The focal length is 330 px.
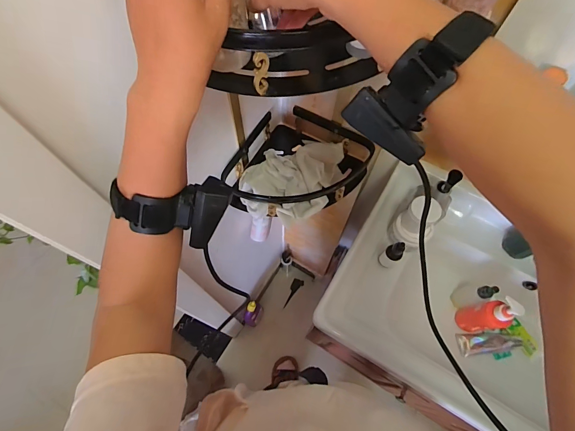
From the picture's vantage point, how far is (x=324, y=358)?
4.568 ft

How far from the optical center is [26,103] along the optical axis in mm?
240

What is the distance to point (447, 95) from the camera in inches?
8.15

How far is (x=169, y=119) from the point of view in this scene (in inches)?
9.55

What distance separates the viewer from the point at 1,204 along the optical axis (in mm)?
320

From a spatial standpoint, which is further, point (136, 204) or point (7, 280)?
point (7, 280)

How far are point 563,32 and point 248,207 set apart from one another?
534 mm

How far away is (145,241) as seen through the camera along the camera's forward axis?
307 mm

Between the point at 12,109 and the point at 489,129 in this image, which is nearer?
the point at 489,129

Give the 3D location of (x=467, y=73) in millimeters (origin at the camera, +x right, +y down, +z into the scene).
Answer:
(106, -84, 196)

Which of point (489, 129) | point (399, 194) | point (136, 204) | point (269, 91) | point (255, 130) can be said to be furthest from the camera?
point (399, 194)

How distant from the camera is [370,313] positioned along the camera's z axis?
2.488 feet

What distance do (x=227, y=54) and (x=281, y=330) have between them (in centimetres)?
127.2

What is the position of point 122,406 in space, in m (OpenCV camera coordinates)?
(-0.130, 0.150, 0.250)

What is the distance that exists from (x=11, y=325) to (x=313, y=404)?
186.0cm

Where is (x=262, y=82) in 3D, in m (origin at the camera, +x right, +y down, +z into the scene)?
(-0.026, -0.137, 0.335)

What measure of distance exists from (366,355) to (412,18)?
658 mm

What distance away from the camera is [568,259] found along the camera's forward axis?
18.5cm

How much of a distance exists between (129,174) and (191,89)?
0.09m

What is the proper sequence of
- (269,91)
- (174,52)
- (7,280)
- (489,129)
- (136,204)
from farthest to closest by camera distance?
(7,280)
(269,91)
(136,204)
(174,52)
(489,129)

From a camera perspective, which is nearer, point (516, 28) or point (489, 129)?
point (489, 129)

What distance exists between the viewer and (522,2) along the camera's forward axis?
1.512 feet

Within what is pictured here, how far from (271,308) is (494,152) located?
4.430ft
